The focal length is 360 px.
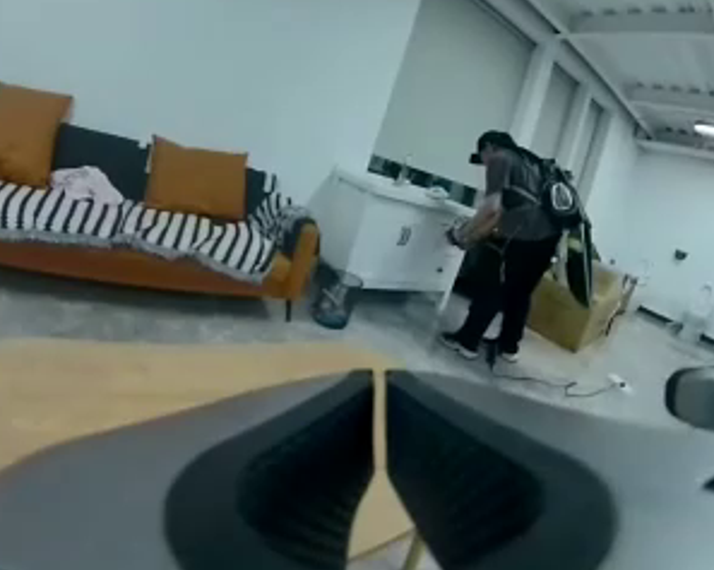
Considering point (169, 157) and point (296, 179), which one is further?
point (296, 179)

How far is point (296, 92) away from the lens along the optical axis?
1.957m

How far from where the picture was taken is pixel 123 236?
1287 mm

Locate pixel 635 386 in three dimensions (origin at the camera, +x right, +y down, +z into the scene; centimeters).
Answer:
(201.7, 85.3, 232.2)

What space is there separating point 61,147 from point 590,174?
5.181m

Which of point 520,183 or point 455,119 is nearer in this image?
point 520,183

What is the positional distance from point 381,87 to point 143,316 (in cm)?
196.8

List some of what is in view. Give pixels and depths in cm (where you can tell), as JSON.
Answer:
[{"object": "tabletop", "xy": [30, 407]}, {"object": "orange sofa", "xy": [114, 215], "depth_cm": 137.7}]

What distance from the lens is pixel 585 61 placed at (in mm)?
3075

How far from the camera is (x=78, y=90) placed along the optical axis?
140.7 cm

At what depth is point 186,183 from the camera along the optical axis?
66.18 inches

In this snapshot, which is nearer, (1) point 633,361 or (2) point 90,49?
(2) point 90,49

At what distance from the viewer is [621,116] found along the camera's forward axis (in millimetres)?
3756

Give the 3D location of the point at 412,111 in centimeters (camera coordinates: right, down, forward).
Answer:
(42.6, -133.1, 256.3)

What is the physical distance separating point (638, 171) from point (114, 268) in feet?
20.352

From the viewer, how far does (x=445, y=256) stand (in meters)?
2.507

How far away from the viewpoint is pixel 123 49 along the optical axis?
1414 mm

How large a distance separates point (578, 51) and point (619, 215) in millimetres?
2775
